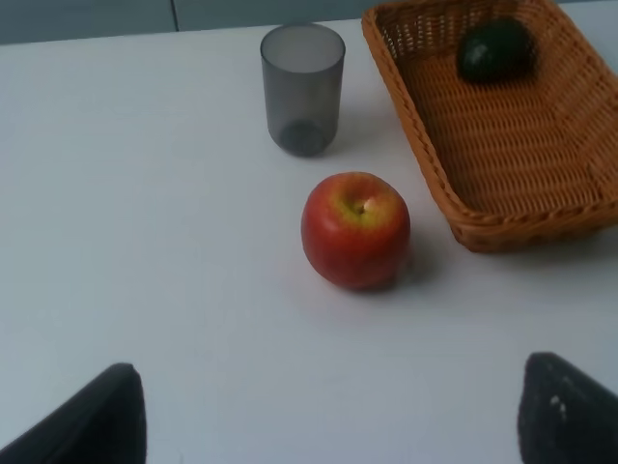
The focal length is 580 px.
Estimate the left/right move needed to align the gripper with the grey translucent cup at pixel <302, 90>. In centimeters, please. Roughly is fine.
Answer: Left 1 centimeter.
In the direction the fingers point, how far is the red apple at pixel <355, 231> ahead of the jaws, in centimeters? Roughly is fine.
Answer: 25 centimeters.
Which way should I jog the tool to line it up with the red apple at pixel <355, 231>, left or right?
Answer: Right.
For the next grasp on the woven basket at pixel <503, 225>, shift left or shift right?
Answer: Right.
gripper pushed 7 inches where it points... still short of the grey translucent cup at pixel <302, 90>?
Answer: Yes.
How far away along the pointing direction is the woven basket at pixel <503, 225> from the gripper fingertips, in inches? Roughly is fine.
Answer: 10 inches.
